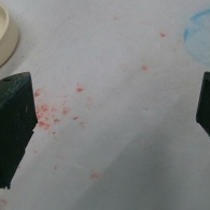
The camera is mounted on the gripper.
Tell me how far into the scene the point at (40, 181) sits, measured from the camera. (in cm) 13.8
distance from camera to the point at (158, 14)? (in cm) 17.1
In terms of distance from the camera, does the point at (208, 154) exceed the point at (9, 52)? no
Let me know the depth of the point at (113, 26). (in cm) 17.7
Depth to the point at (145, 135), please. (in cm) 13.4
